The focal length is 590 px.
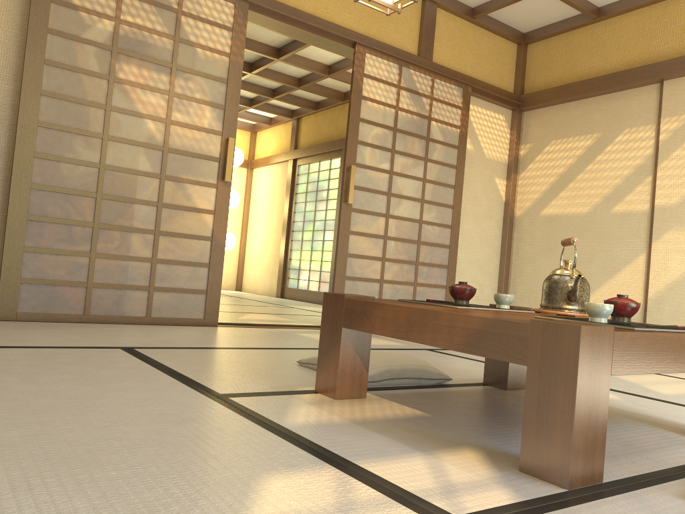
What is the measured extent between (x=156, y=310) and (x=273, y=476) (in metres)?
2.84

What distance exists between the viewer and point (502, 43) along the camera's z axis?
5.82 m

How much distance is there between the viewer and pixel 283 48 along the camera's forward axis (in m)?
6.91

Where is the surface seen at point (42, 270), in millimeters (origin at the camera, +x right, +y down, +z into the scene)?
(-1734, 75, 3428)

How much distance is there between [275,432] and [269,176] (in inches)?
352

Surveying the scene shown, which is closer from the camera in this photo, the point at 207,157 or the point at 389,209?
the point at 207,157

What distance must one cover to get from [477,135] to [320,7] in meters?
1.96

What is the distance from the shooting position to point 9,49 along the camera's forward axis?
3.39 metres

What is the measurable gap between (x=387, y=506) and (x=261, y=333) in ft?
9.23

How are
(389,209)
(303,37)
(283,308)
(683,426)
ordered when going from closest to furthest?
(683,426) < (303,37) < (389,209) < (283,308)

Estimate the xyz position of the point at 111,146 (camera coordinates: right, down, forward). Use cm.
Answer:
(-141, -68, 363)

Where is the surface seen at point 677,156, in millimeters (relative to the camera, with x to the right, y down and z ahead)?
(2624, -784, 4649)

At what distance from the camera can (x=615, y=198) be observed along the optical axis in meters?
5.06

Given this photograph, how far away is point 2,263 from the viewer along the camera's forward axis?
330cm

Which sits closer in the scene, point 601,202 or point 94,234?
point 94,234

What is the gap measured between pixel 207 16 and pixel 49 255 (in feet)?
6.09

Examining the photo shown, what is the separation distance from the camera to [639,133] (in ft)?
16.2

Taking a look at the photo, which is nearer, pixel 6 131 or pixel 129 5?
pixel 6 131

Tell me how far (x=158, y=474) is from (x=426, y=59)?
4679 mm

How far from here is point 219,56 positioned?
402 centimetres

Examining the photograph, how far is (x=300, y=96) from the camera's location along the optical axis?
8.83 m

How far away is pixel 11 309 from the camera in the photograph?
3.33 meters

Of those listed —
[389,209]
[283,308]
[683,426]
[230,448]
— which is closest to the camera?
[230,448]
